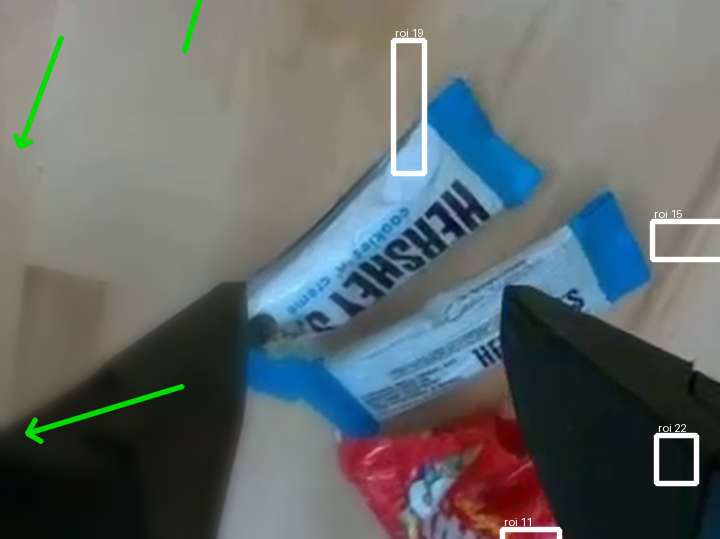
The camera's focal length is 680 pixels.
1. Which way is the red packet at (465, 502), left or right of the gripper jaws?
Right.
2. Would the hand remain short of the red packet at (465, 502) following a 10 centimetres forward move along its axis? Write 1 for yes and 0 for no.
0
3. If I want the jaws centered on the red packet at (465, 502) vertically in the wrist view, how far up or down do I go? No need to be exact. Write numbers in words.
Nine centimetres down.
